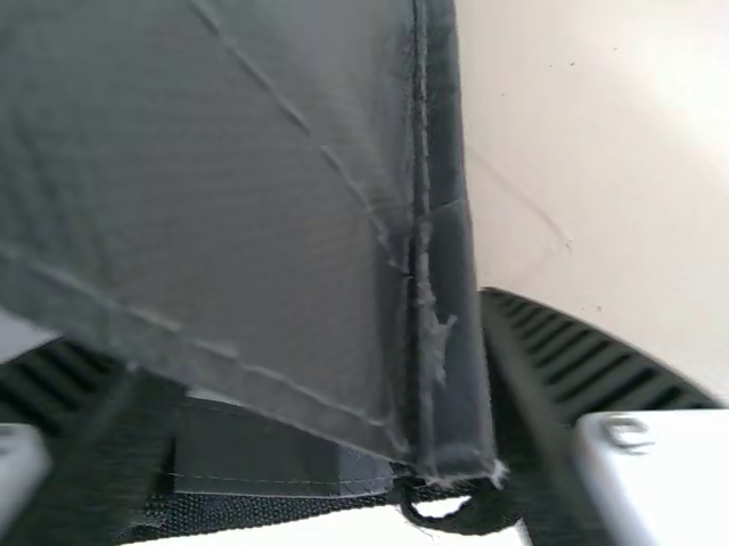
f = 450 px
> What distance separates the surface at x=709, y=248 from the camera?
0.127 metres.
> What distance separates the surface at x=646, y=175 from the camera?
0.139 metres.
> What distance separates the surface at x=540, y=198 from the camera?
0.154 metres.
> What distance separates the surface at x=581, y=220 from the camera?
0.146 metres.
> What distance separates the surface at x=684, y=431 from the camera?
0.061 metres.
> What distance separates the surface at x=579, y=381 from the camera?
0.078 metres.
